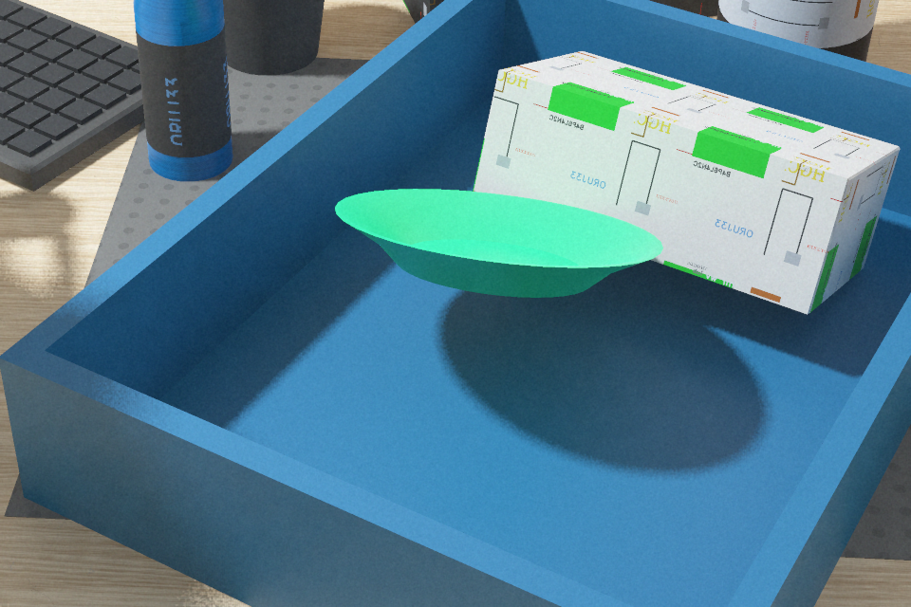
depth check: the plate at (497,239) vs point (99,43), which is farther
Answer in JSON. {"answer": "point (99,43)"}
How far away from the viewer does point (213,417) sit, in centimeters? Roughly is fine. Answer in JSON. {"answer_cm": 72}
closest to cam between point (586,17) and point (697,272)? Answer in JSON. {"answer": "point (697,272)"}
what is distance of the box at (692,173) to the camera
(Unit: centimeters) Roughly is fine. Answer in JSON. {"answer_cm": 74}
If I'm looking through this camera, how far away is point (502,319), in centimeters? Roughly is fine. Answer in JSON. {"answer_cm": 78}
Tell me the distance from the camera to point (735,503). (Unit: centimeters) Roughly is fine. Answer in JSON. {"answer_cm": 68}
From this vantage point, how far off is point (595,57), in centimeters? Roughly is fine. Answer in JSON. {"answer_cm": 85}
